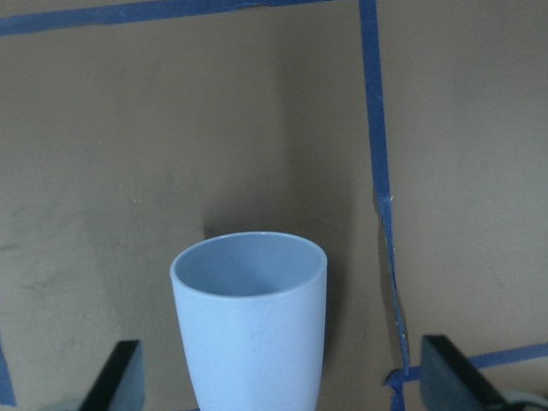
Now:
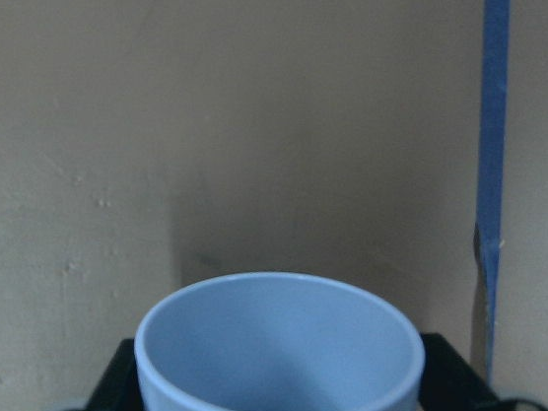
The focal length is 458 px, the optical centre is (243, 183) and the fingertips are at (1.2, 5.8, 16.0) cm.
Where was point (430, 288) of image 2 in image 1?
[349, 231]
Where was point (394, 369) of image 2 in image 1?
[311, 270]
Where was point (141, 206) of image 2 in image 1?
[159, 200]
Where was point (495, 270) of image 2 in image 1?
[389, 215]
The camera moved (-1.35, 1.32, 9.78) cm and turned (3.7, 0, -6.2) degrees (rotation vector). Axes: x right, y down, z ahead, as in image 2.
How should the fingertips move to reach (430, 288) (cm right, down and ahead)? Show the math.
In image 1: (349, 231)
Lens distortion: small
Without the rotation = (349, 231) rotated by (-3.7, 0, 6.2) degrees = (343, 272)
Shift in x = 343 - 430 = -87 px
Pixels from centre = 343 - 243 = 100 px
Depth = (focal length * move right - pixels from centre * move ahead) / shift = (458 * (-1.35) - 100 * 9.78) / (-87) = (-618.3 - 978) / (-87) = -1596.3 / (-87) = 18.3 cm
Right of the camera = (x - centre x) * depth / focal length = (430 - 243) * 18.3 / 458 = 7.5 cm
Down from the camera = (y - centre y) * depth / focal length = (288 - 183) * 18.3 / 458 = 4.2 cm
From the fingertips = (right, down, depth) - fingertips = (7.5, 4.2, 18.3) - (1.2, 5.8, 16.0) = (6.3, -1.6, 2.3) cm
Between the fingers? no
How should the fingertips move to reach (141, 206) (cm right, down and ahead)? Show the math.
In image 1: (159, 200)
Lens distortion: small
Without the rotation = (159, 200) rotated by (-3.7, 0, 6.2) degrees = (156, 220)
Shift in x = 156 - 141 = 15 px
Pixels from centre = 156 - 243 = -87 px
Depth = (focal length * move right - pixels from centre * move ahead) / shift = (458 * (-1.35) - (-87) * 9.78) / 15 = (-618.3 - (-850.86)) / 15 = 232.56 / 15 = 15.5 cm
Right of the camera = (x - centre x) * depth / focal length = (141 - 243) * 15.5 / 458 = -3.5 cm
Down from the camera = (y - centre y) * depth / focal length = (206 - 183) * 15.5 / 458 = 0.8 cm
From the fingertips = (right, down, depth) - fingertips = (-3.5, 0.8, 15.5) - (1.2, 5.8, 16.0) = (-4.7, -5.0, -0.5) cm
Between the fingers? no
